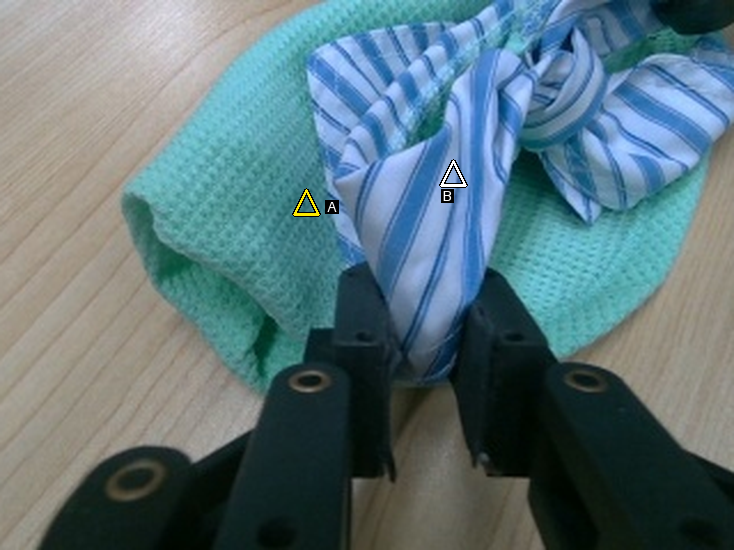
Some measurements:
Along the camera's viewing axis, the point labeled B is 89 millimeters out.
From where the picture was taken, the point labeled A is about 102 millimeters away.
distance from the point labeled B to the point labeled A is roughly 31 millimeters
